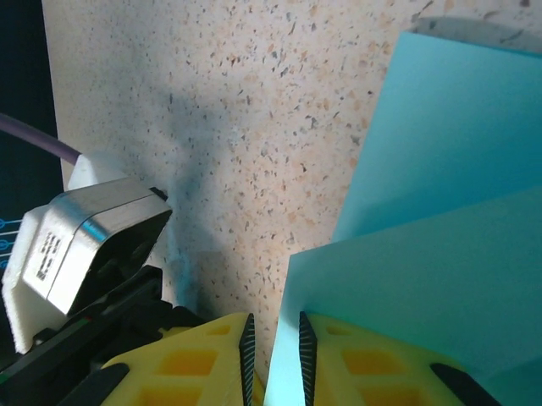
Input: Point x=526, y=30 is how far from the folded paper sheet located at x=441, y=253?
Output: Best guess: 4.6cm.
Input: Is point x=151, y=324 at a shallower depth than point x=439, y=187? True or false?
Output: false
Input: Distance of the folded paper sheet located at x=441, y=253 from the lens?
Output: It's 6.3cm away.
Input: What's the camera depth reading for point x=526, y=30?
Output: About 6.3cm.
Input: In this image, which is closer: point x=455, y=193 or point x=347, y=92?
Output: Point x=455, y=193, I think.
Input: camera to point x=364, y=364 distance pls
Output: Depth: 7.0cm.
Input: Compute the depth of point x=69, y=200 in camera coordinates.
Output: It's roughly 11.1cm from the lens.
